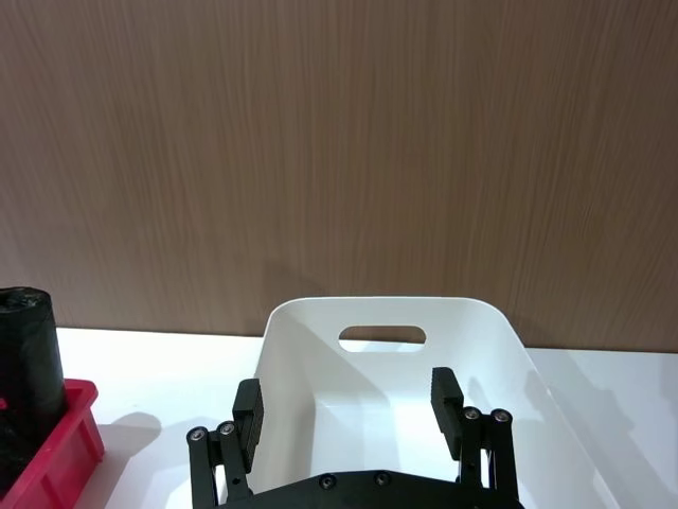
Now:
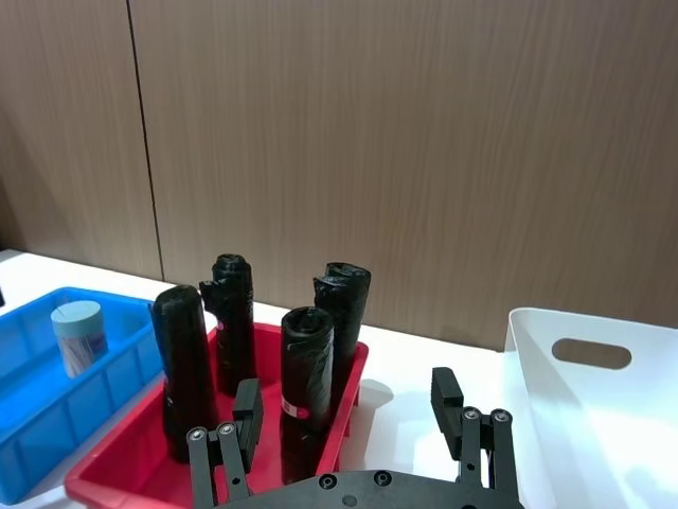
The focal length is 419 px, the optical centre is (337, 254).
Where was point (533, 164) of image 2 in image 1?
[295, 109]
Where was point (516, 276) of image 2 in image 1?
[308, 249]
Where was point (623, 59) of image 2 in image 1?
out of view
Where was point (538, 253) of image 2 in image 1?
[327, 220]
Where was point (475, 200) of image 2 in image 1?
[238, 163]
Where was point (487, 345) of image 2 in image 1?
hidden
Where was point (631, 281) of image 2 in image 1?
[432, 240]
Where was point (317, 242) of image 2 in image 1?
[62, 237]
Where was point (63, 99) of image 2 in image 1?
out of view
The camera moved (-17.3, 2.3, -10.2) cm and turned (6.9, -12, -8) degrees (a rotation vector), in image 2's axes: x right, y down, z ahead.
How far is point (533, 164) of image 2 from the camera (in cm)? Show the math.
Same point in image 1: (295, 109)
Lens distortion: small
Without the rotation = (295, 109) rotated by (-6.9, 12, 8) degrees = (399, 165)
Disparity in x = 399 - 533 = -134 px
Pixels from centre = 399 - 337 = 62 px
Depth = (focal length * move right - pixels from centre * move ahead) / disparity = (419 * (-17.3) - 62 * (-10.2)) / (-134) = (-7248.7 - (-632.4)) / (-134) = -6616.3 / (-134) = 49.4 cm
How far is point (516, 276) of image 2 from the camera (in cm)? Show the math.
Same point in image 1: (308, 249)
Lens distortion: small
Without the rotation = (308, 249) rotated by (-6.9, 12, 8) degrees = (394, 302)
Disparity in x = 394 - 516 = -122 px
Pixels from centre = 394 - 337 = 57 px
Depth = (focal length * move right - pixels from centre * move ahead) / disparity = (419 * (-17.3) - 57 * (-10.2)) / (-122) = (-7248.7 - (-581.4)) / (-122) = -6667.3 / (-122) = 54.6 cm
